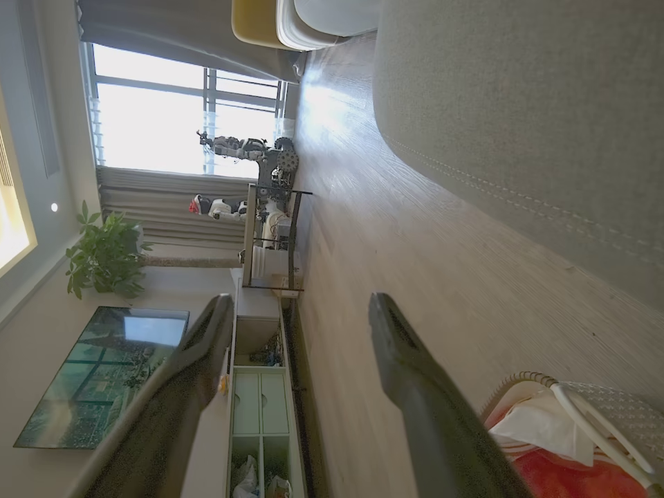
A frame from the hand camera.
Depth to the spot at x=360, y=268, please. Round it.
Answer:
1.4 metres
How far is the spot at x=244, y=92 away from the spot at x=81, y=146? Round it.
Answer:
1.8 metres
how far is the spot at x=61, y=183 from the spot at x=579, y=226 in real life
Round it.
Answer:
4.5 metres
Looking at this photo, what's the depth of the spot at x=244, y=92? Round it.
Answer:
3.5 metres
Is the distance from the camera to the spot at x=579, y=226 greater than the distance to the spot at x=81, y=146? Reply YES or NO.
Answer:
NO
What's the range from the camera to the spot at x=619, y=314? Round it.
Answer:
0.5 metres
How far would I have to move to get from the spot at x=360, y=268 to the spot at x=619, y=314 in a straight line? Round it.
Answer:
1.0 metres
